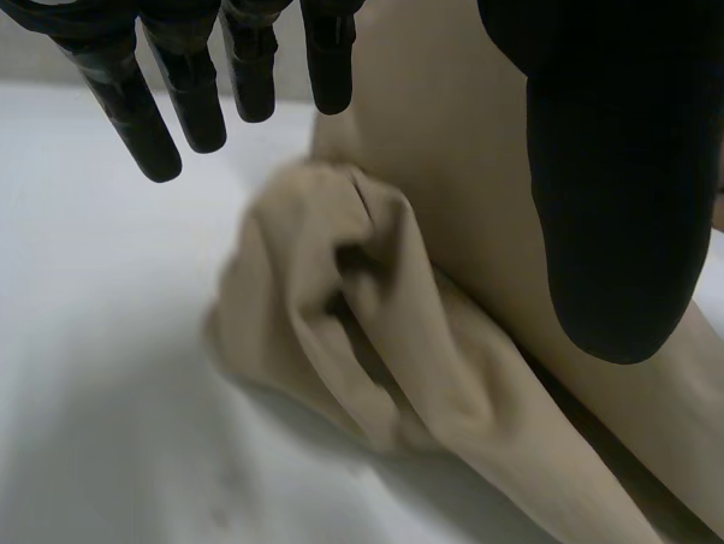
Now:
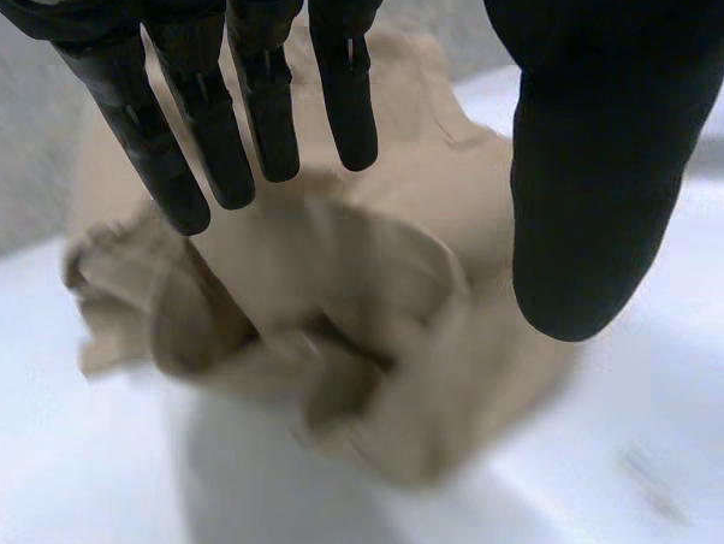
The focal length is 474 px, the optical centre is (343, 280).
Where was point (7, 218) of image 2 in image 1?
out of view
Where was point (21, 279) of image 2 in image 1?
out of view
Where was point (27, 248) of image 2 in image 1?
out of view
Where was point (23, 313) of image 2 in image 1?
out of view
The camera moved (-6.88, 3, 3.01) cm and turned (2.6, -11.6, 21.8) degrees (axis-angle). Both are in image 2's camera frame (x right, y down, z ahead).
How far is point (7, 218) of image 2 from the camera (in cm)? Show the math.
Match in image 1: out of view, so can't triangulate
Depth ≈ 61.2 cm
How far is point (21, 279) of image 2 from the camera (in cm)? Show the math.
Match in image 1: out of view, so can't triangulate
Depth ≈ 54.4 cm
